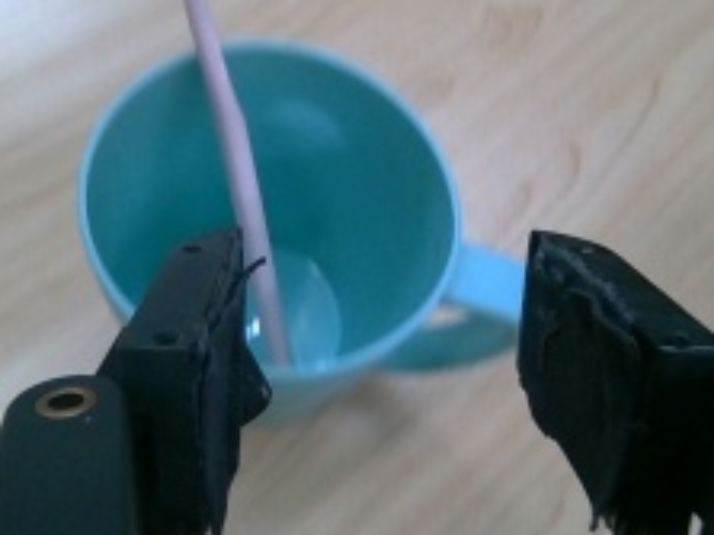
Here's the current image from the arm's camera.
Q: I want the one farther from the camera, the point at 609,40 or the point at 462,164. Format: JSON
A: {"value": "point at 609,40"}
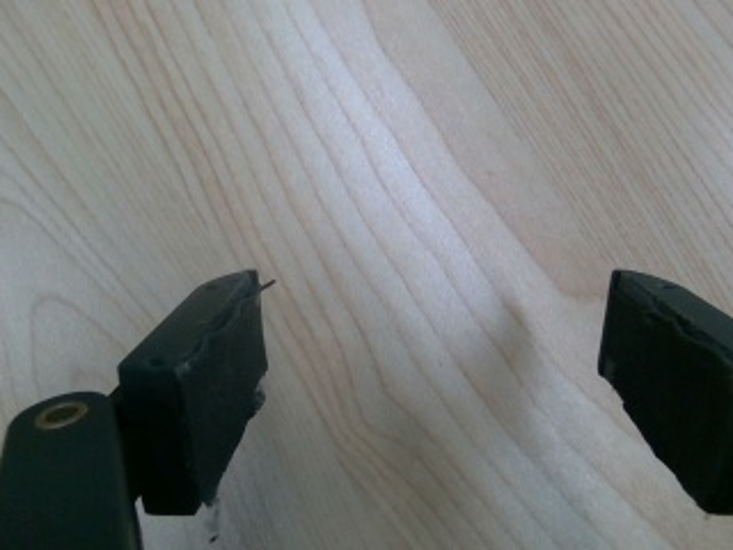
Q: I want the one farther from the camera, the point at 207,85 or the point at 111,413. Format: JSON
A: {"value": "point at 207,85"}
